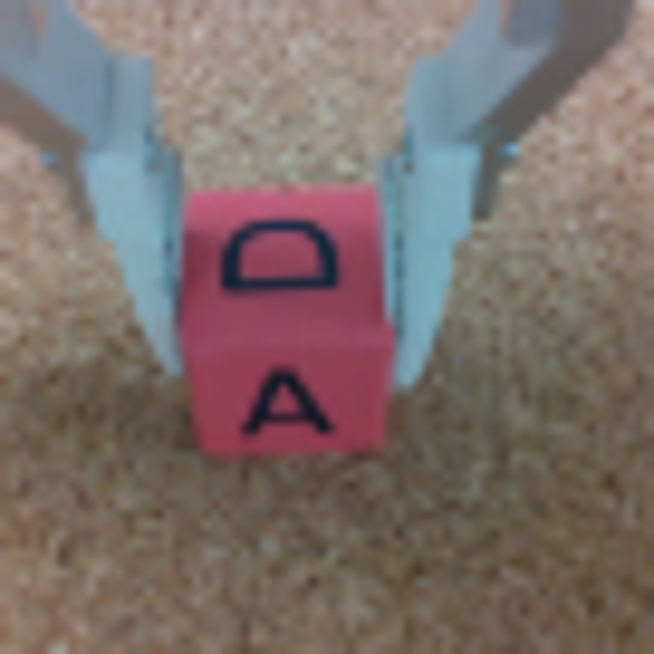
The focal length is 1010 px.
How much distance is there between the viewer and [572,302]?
0.695 ft

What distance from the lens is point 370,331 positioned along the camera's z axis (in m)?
0.167

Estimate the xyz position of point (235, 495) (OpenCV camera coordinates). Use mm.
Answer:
(-17, 31, 186)

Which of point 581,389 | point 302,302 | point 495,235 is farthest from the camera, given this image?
point 495,235

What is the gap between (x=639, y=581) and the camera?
0.177 meters

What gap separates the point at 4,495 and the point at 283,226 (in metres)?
0.072

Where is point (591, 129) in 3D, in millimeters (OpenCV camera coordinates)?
(63, -47, 242)

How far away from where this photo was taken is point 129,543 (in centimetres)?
18.1

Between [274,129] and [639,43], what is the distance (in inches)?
3.83

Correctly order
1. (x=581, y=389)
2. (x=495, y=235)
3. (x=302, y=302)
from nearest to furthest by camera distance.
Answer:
(x=302, y=302), (x=581, y=389), (x=495, y=235)

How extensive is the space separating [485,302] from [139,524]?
0.274 feet

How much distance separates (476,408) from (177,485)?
59 mm

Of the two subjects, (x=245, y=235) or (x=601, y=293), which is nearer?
(x=245, y=235)

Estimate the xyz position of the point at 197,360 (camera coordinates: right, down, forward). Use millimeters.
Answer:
(-22, 6, 169)

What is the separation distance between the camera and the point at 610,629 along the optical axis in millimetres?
172

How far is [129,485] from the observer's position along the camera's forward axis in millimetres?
188

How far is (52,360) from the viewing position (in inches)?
8.02

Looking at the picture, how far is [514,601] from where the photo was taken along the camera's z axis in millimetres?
175

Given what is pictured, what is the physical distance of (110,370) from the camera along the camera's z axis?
0.202 meters

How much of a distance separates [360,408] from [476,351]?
3.4 cm

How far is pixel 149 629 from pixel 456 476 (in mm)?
61

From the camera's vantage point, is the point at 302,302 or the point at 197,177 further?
the point at 197,177

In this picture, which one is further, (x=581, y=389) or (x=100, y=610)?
(x=581, y=389)
